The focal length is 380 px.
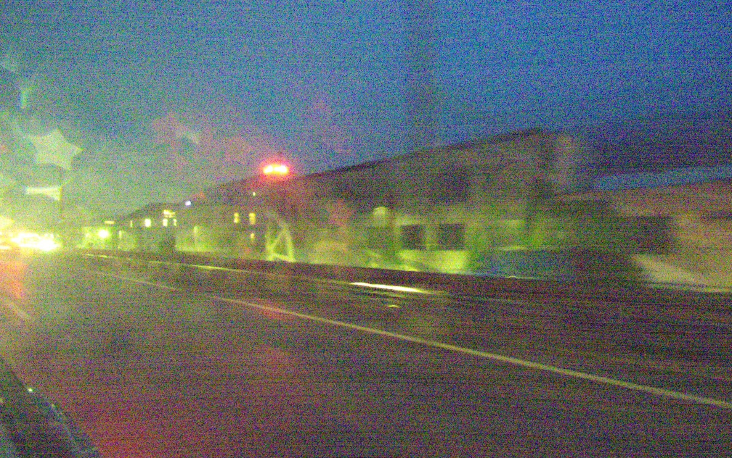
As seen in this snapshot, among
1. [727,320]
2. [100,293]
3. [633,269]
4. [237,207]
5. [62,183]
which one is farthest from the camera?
[237,207]

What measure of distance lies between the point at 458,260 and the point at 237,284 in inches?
1115

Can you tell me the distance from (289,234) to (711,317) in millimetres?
53958

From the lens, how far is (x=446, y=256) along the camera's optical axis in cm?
3726

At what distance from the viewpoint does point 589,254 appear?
28.4m

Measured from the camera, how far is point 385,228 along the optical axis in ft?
140

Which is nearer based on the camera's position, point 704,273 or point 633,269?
point 704,273

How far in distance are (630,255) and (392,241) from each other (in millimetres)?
21770

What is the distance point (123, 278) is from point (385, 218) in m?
31.5

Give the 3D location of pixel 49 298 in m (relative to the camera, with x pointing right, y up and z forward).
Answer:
(-7.33, -1.63, 8.96)

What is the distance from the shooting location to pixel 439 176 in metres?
37.6

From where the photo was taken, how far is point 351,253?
46774 millimetres

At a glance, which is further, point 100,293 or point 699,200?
point 699,200

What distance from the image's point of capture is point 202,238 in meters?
76.0

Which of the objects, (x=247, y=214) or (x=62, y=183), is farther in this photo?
(x=247, y=214)

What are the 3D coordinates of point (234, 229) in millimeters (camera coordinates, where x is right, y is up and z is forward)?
(-22829, -264, 68897)

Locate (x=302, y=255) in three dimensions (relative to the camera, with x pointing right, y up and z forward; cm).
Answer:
(-812, -381, 5391)

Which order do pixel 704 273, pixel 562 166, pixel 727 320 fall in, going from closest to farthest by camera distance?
pixel 727 320, pixel 704 273, pixel 562 166

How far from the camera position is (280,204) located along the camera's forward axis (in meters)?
57.9

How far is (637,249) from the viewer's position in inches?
1041

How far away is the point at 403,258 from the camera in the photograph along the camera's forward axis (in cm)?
4103

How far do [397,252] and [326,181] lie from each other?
14.5 meters

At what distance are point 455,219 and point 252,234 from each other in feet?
172
